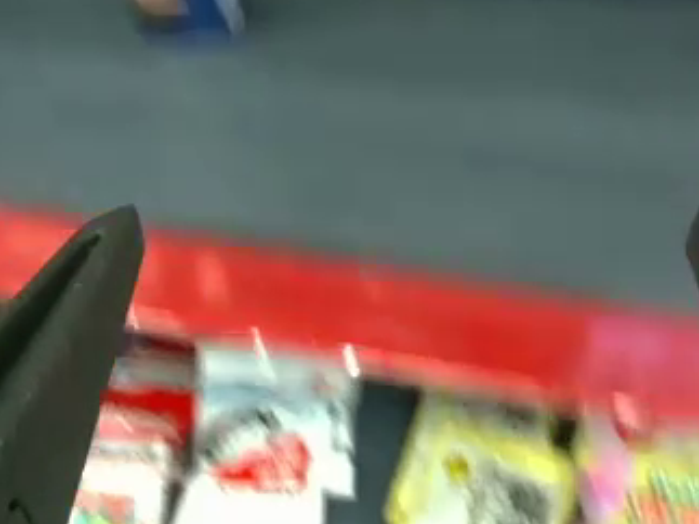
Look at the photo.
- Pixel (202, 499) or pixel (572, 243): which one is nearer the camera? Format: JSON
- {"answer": "pixel (572, 243)"}
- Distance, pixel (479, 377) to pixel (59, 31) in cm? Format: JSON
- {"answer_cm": 35.7}
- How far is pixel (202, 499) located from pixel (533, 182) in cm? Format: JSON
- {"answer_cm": 45.6}
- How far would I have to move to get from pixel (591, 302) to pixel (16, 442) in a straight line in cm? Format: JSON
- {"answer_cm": 20.7}
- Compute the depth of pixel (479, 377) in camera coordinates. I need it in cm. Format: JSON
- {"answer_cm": 26.4}
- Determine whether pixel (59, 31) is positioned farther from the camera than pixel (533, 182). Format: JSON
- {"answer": true}
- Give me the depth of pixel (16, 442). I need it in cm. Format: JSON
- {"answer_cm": 8.0}
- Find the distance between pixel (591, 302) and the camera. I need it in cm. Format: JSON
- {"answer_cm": 24.7}
